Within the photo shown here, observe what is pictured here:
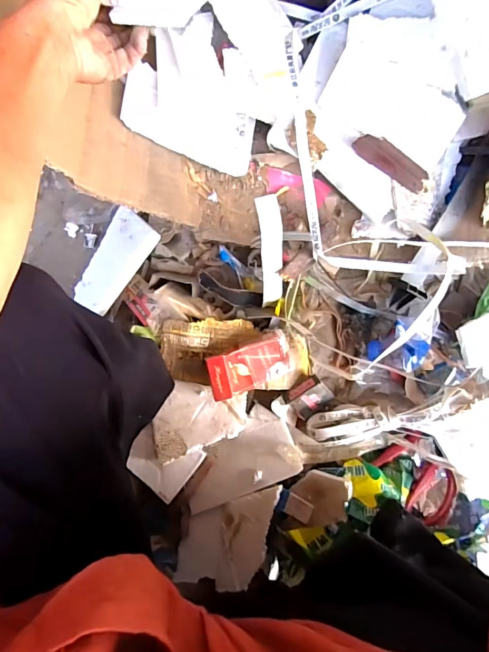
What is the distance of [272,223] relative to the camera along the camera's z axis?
0.465m

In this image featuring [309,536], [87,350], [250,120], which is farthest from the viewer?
[250,120]

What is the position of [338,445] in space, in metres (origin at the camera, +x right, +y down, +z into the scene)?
(0.133, 0.169, 0.561)

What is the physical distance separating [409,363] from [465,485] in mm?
172

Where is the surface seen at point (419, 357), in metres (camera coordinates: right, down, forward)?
(0.236, 0.042, 0.536)

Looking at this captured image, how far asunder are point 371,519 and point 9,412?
16.37 inches

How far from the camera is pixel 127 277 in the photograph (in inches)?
21.72

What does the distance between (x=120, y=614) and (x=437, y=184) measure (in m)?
0.567

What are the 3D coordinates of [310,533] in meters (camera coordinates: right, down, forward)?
(0.079, 0.250, 0.477)

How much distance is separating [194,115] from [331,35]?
7.90 inches

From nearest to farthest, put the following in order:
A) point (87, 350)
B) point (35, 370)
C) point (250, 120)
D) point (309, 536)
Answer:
point (35, 370) → point (87, 350) → point (309, 536) → point (250, 120)

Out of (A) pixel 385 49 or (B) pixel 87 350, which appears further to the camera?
(A) pixel 385 49

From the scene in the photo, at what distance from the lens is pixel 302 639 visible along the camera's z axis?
236 millimetres

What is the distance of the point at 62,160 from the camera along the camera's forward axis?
0.431 meters

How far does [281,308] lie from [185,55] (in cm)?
33.9

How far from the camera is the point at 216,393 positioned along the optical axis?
494 millimetres

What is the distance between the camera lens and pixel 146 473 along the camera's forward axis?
504 millimetres

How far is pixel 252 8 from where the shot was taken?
47.7 cm

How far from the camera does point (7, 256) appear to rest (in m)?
0.223

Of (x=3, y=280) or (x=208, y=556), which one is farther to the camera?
(x=208, y=556)

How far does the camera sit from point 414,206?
1.743ft

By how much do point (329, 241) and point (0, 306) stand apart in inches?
17.09

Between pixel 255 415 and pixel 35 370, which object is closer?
pixel 35 370
